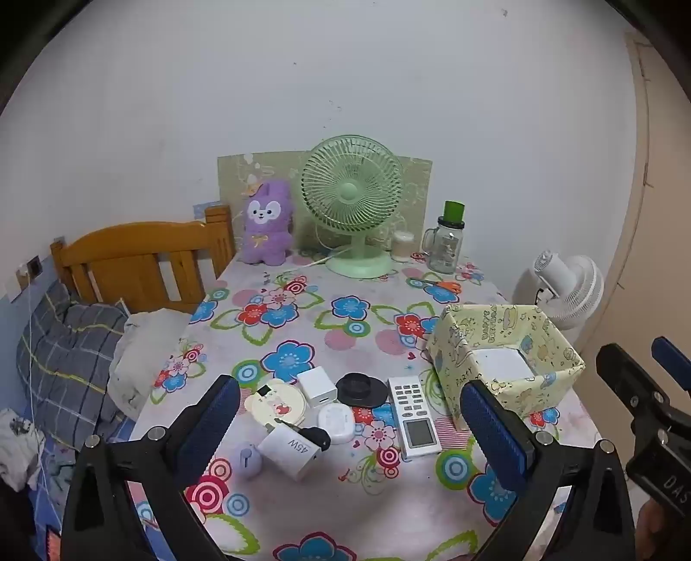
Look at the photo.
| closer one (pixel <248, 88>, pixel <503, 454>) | pixel <503, 454> |
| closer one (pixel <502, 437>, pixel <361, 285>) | pixel <502, 437> |
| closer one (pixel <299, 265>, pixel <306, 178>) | pixel <306, 178> |
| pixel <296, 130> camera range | 57.4 cm |
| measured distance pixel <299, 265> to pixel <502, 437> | 63.6 cm |
